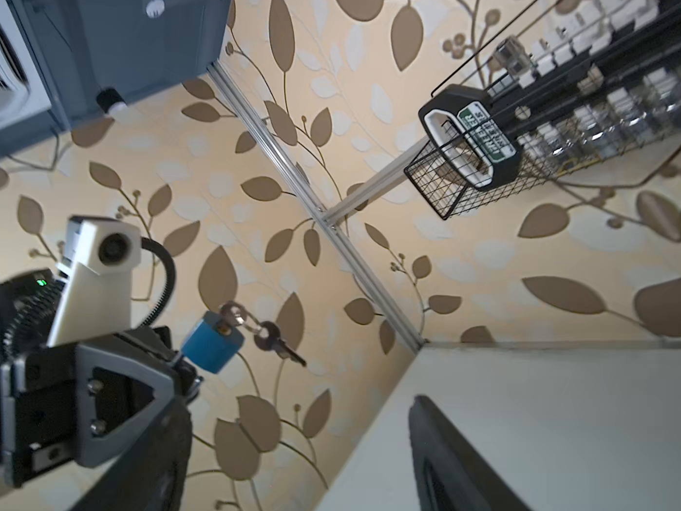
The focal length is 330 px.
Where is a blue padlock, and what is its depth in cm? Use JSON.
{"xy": [212, 343], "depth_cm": 16.3}
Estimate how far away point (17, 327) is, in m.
0.241
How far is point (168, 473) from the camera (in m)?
0.084
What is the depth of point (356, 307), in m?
0.930
